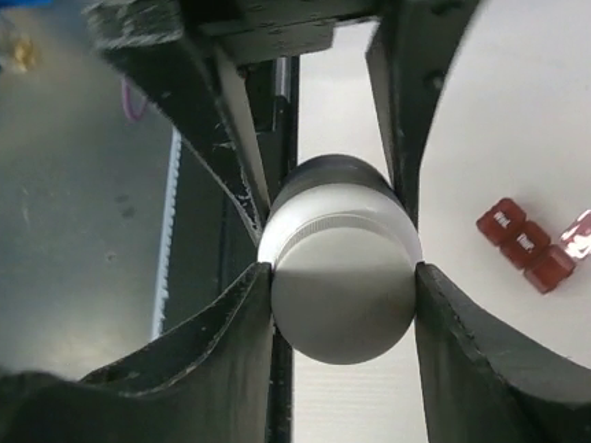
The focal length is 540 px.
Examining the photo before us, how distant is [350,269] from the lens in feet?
0.46

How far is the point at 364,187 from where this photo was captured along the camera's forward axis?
0.16 m

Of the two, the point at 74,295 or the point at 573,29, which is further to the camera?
the point at 74,295

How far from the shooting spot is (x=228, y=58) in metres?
0.18

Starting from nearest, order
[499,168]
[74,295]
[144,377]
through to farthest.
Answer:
[144,377] < [499,168] < [74,295]

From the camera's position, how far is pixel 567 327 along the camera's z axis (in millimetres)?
434

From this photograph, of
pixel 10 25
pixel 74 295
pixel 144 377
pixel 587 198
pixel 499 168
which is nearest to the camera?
pixel 144 377

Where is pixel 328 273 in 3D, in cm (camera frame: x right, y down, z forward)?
(0.9, 1.4, 14.0)

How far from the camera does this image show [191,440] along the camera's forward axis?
0.07 m

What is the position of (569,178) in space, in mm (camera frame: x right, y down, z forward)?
(252, -39, 468)

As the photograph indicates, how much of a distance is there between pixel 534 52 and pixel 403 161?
16.40 inches

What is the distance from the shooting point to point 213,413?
85 millimetres

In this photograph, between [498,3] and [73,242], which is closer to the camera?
[498,3]

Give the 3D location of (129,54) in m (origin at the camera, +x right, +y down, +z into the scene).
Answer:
(-0.038, -0.039, 0.127)

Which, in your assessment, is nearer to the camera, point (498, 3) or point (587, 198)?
point (587, 198)

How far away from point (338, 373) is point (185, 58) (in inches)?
15.78

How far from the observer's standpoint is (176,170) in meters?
0.60

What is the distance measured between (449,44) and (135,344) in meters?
0.49

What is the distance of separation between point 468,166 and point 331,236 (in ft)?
1.31

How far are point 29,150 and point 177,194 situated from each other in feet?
0.73

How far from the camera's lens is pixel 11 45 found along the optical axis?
0.71 m

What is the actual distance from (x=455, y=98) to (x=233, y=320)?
0.48 m

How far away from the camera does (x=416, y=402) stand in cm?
45.7
